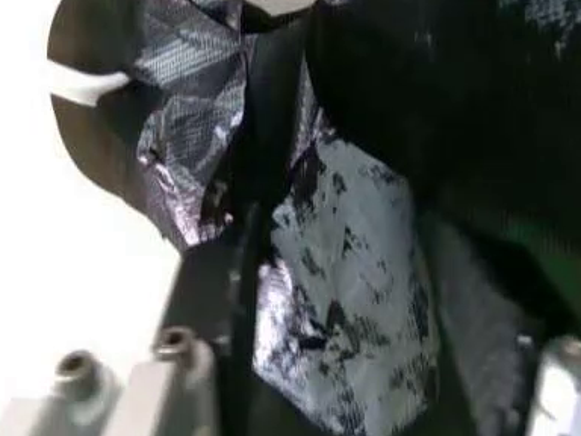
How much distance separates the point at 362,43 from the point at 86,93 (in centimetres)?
7.0

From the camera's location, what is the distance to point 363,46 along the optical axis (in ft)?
0.41

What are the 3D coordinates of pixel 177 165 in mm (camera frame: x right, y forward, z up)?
(-28, 120, 10)

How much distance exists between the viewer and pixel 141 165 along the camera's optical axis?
123mm

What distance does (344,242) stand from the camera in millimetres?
125

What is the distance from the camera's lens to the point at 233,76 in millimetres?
118

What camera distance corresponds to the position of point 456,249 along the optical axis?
0.12 meters

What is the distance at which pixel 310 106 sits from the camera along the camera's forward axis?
0.12 metres

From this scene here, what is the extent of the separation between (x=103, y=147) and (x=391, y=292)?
80 millimetres

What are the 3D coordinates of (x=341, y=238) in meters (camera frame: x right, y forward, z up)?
(0.013, 0.125, -0.004)

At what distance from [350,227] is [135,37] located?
6.3cm

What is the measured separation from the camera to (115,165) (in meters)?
0.13

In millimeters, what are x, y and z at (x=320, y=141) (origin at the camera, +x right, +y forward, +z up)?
(7, 124, 14)

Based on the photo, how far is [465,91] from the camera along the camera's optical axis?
123 millimetres

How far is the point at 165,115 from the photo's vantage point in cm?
12.1
